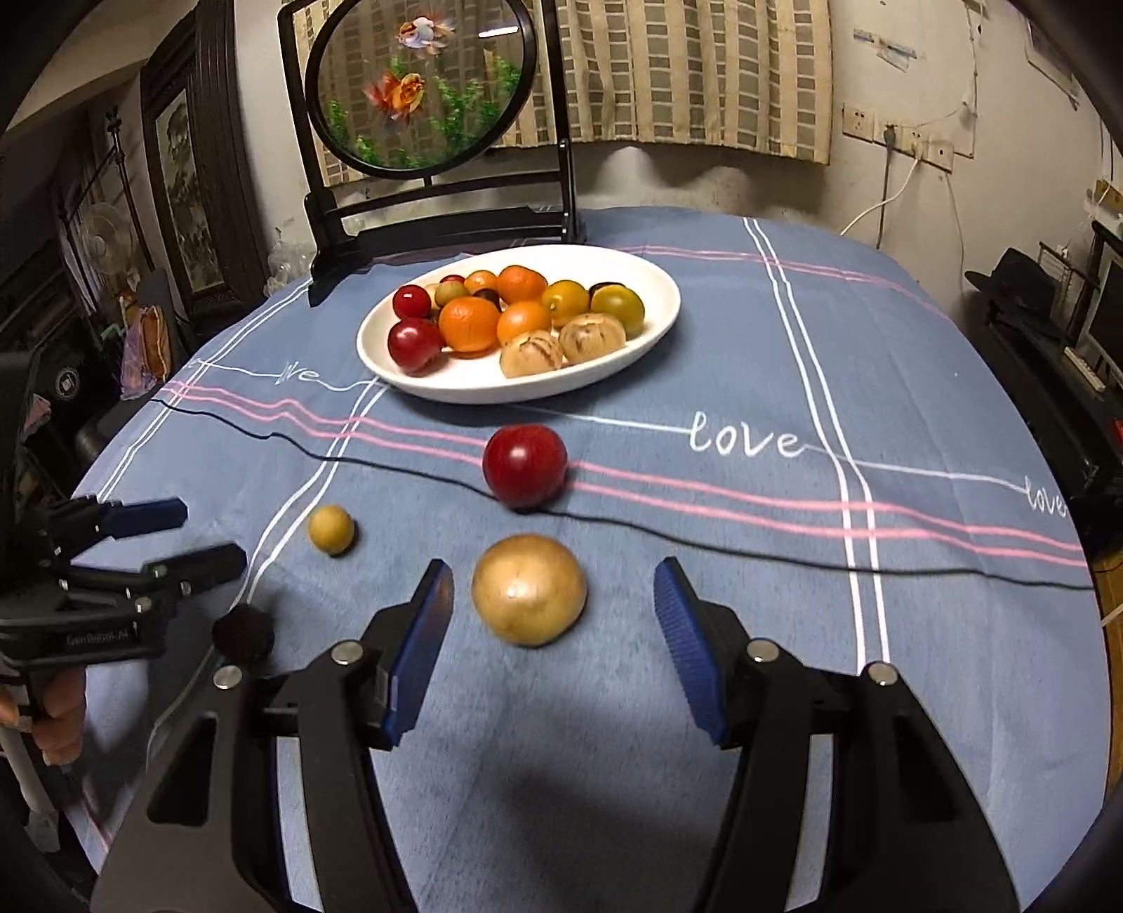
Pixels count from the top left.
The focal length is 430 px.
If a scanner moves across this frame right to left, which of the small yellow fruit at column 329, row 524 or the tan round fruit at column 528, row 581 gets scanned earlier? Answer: The tan round fruit
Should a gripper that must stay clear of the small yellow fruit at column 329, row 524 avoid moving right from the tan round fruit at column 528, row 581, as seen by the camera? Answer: No
